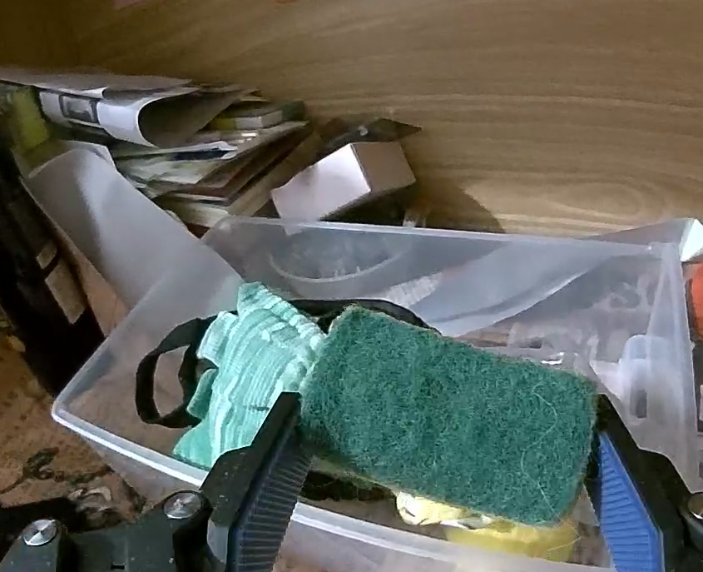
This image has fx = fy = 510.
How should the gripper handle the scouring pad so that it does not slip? Grip it firmly by opposite edges.
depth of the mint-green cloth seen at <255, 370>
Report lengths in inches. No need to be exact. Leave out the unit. 7
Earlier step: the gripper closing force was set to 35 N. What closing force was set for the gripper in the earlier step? 35 N
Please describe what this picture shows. A gripper with blue-lined jaws holds a dark green scouring pad over a clear plastic bin containing a mint-green cloth and other items, with a stack of papers behind it.
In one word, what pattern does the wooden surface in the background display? Grain
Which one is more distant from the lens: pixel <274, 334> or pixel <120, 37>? pixel <120, 37>
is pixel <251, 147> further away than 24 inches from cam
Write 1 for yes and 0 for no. 0
